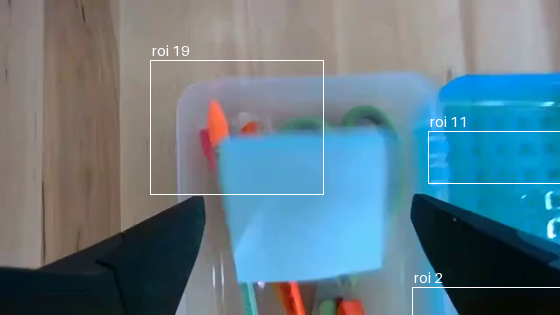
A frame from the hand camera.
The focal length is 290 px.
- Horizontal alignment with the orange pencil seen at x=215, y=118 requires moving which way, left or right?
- left
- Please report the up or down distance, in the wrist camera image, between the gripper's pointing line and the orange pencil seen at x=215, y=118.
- 2cm up
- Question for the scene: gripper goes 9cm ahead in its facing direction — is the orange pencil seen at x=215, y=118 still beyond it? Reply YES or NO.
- NO
